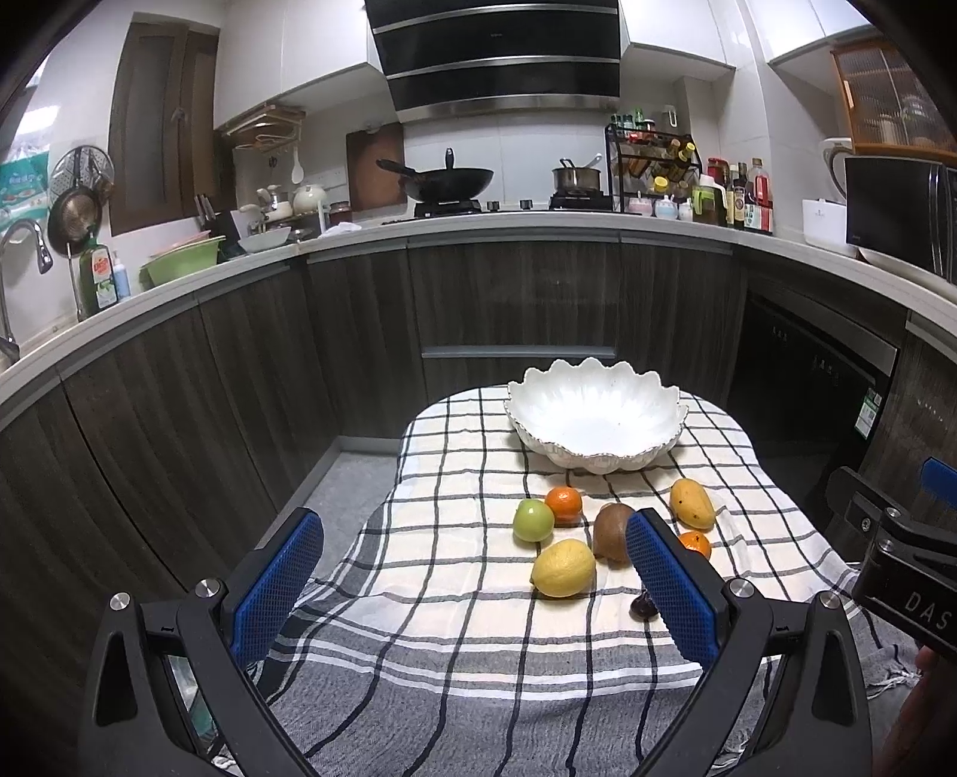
Question: How wide does the green apple @ (x=533, y=520) measure? (in cm)
Answer: 4.5

Question: Tell me the distance from the viewpoint to the green apple @ (x=533, y=520). (in cm)
Answer: 37.8

Question: Compare the depth of the white scalloped bowl @ (x=599, y=419) and the lemon @ (x=563, y=568); which is closer to the camera?
Answer: lemon

